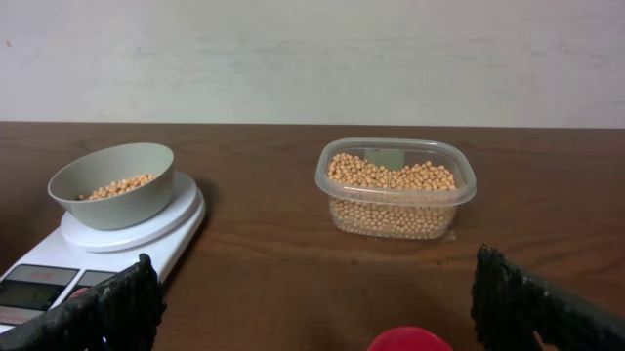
According to the wrist camera, the red scoop sits relative to the claw's center line at 11.7 cm down.
The fingertips would draw level with the scale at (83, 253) after a forward move of 18.0 cm.
The camera is separated from the red scoop by 21.3 cm.
In the left-right direction, the bowl at (118, 162) is displaced from the claw by 23.0 cm to the left.
Moving straight along its axis, the tool tip reaches the level of the bowl at (118, 162) after 27.4 cm.
